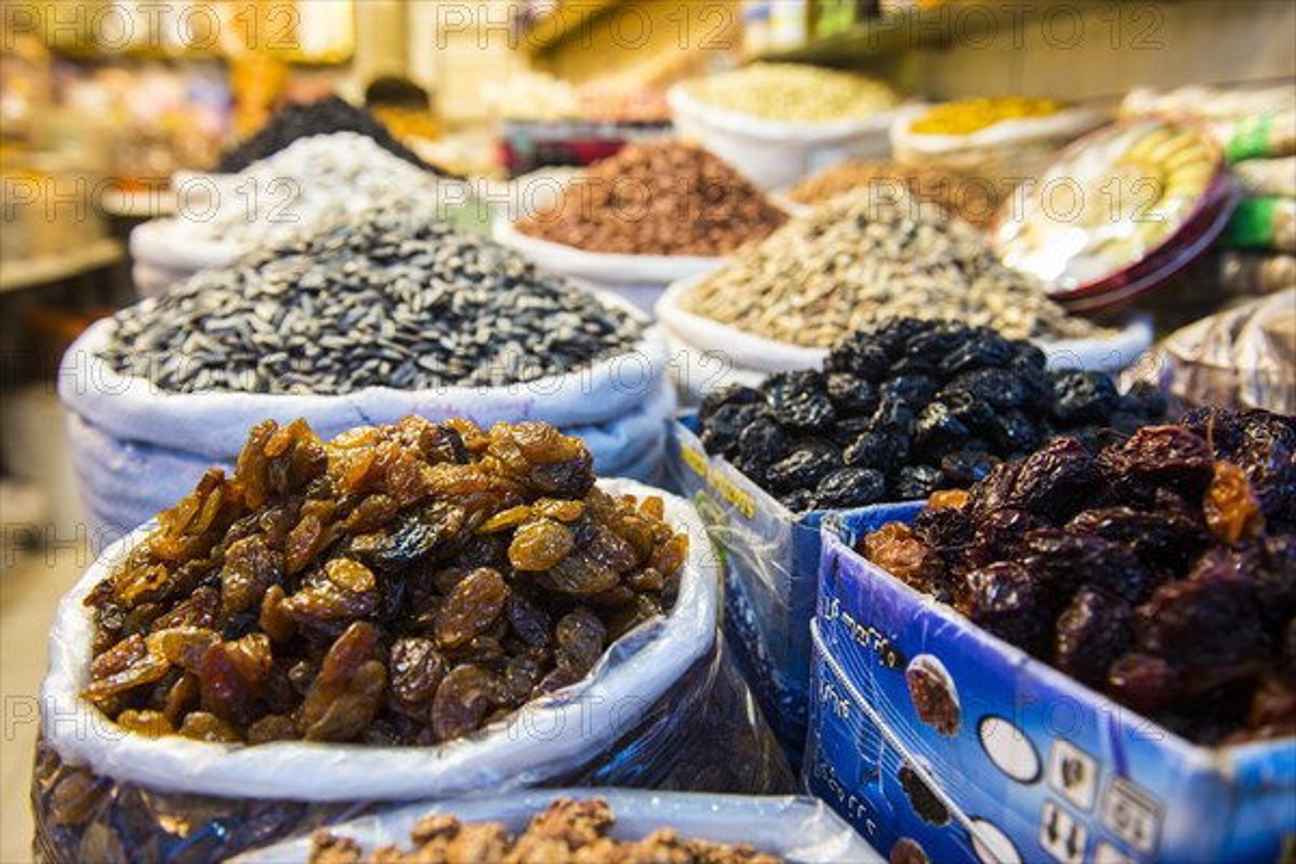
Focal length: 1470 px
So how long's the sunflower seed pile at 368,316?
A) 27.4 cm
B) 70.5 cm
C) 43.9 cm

A

